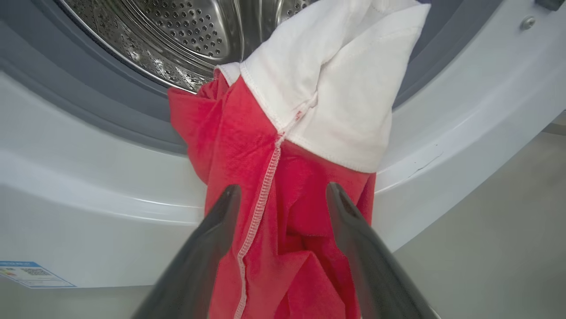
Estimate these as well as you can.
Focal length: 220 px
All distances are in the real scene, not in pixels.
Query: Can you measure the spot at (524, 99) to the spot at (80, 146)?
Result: It's about 380 millimeters.
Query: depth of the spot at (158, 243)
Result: I'd estimate 301 millimeters.
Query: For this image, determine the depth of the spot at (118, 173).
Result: I'd say 208 millimeters.
